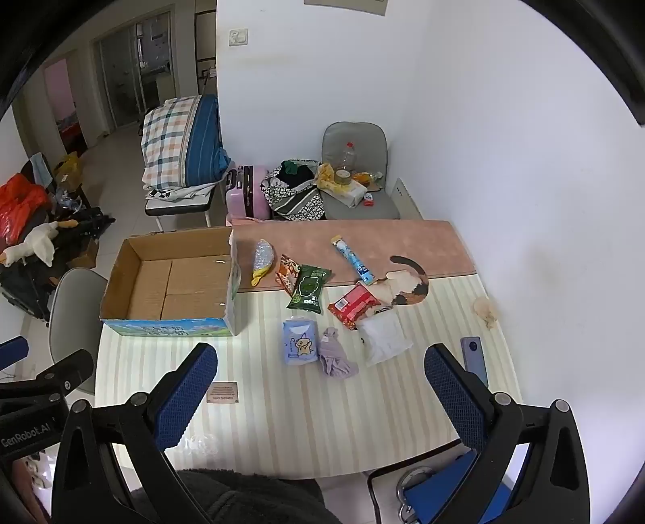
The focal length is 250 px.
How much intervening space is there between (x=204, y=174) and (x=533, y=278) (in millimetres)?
1477

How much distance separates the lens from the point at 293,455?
408 mm

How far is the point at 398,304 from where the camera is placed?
25.07 inches

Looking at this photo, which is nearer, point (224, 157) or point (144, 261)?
point (144, 261)

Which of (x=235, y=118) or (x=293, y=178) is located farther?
(x=293, y=178)

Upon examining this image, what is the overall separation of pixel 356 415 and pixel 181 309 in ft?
1.60

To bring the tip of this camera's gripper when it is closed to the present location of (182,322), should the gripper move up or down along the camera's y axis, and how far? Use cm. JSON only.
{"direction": "down", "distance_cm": 6.6}

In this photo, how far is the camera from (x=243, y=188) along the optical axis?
1.19 m

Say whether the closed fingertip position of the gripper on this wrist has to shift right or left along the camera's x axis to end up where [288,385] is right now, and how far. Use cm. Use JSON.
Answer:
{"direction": "left", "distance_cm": 7.0}

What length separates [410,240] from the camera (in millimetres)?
777

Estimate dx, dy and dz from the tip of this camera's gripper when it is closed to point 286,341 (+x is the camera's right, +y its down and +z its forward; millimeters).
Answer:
(-76, 116, 399)

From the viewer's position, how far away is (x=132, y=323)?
1.386ft

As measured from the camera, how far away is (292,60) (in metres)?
0.86

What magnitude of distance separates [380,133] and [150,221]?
1.80 m

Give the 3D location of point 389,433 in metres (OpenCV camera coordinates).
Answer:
(0.154, 0.356, 0.449)

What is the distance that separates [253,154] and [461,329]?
4.431ft

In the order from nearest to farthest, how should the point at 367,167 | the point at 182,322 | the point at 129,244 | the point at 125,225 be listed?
the point at 182,322 < the point at 129,244 < the point at 367,167 < the point at 125,225

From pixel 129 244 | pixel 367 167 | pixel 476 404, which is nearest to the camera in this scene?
pixel 476 404

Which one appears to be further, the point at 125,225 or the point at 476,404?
the point at 125,225

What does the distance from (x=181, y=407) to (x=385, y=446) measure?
527 mm

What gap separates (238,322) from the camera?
56.3 cm

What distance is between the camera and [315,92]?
1.03 meters

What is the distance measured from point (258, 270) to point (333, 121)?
1.03 m

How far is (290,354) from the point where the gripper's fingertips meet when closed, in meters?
0.41

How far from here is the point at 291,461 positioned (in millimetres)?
400

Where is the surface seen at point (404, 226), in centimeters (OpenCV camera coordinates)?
(28.9, -15.6, 81.1)

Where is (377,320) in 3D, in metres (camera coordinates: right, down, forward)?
(0.131, 0.111, 0.550)
